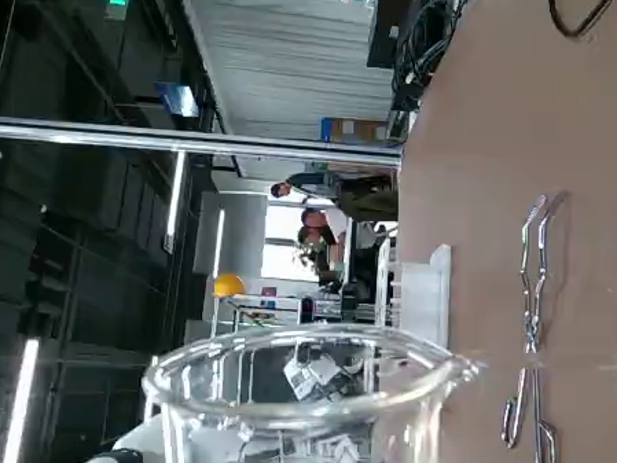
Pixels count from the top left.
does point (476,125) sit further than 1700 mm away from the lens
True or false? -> false
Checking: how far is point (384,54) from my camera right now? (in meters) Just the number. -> 1.264
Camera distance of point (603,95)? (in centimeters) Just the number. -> 36.4
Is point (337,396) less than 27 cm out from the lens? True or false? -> true
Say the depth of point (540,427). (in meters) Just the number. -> 0.405
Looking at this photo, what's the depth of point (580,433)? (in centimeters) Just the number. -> 34.3
